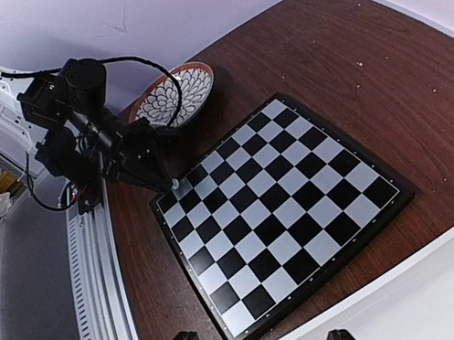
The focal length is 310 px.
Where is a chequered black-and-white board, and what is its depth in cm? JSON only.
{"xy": [288, 197], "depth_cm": 39.1}
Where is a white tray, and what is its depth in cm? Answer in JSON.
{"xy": [437, 321], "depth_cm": 26.2}
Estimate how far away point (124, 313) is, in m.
0.414
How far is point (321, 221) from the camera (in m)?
0.359
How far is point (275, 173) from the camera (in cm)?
41.9
